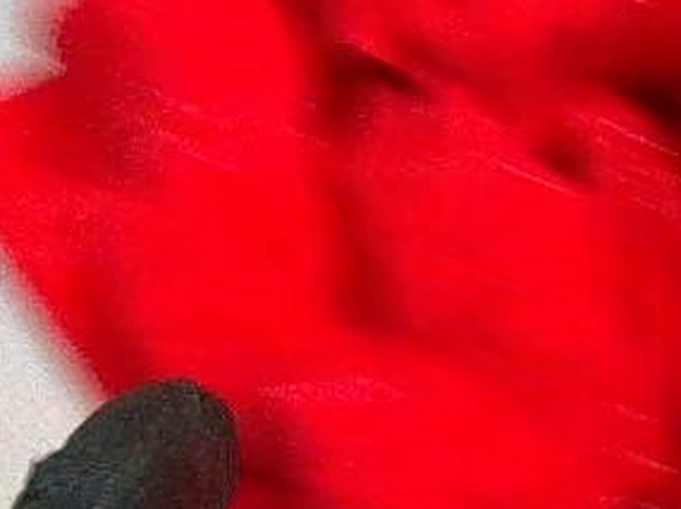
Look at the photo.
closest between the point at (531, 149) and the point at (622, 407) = The point at (622, 407)
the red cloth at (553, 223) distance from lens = 7.1 inches
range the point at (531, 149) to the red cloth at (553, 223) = 0.8 inches
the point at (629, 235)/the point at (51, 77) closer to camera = The point at (629, 235)
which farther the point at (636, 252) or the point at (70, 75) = The point at (70, 75)
